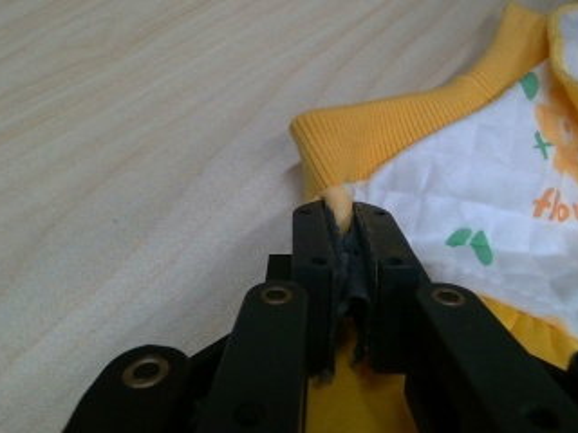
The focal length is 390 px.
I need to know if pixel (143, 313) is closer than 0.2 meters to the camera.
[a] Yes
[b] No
[a] Yes
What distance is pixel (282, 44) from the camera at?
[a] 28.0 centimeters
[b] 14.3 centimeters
[b] 14.3 centimeters
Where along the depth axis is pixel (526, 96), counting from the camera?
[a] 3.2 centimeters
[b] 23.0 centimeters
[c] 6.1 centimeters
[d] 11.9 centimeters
[d] 11.9 centimeters
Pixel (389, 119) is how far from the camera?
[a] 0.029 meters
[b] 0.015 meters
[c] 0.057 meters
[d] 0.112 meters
[d] 0.112 meters
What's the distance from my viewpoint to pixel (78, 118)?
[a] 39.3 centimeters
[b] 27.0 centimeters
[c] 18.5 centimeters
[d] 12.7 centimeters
[d] 12.7 centimeters
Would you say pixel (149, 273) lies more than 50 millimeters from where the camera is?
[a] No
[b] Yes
[b] Yes
